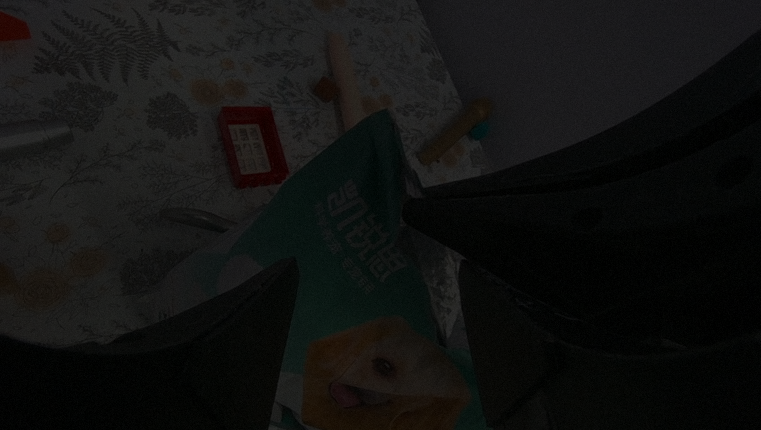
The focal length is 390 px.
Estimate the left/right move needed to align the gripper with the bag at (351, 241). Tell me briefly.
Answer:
About 0.013 meters to the left, I think.
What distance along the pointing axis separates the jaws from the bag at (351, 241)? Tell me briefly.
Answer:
Looks like 0.033 meters.
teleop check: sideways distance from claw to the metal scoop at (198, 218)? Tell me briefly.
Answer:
I'd say 0.194 meters to the left.
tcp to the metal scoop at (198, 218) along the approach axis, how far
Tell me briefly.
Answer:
Approx. 0.183 meters.
